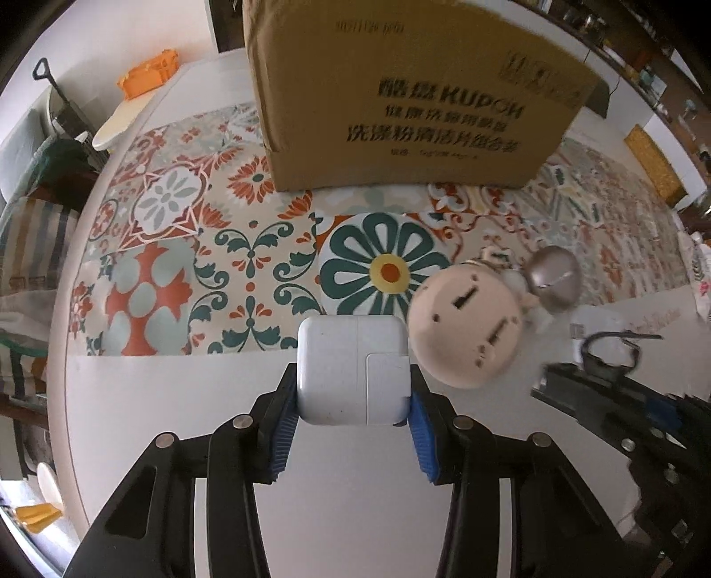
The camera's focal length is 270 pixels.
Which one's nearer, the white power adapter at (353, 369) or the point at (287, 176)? the white power adapter at (353, 369)
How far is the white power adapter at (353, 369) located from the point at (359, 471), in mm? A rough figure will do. 78 mm
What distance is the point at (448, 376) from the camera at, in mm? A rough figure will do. 127 mm
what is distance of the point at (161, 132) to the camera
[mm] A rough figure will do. 228 mm
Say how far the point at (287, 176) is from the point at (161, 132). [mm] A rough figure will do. 239 mm
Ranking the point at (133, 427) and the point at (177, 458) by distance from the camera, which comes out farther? the point at (133, 427)
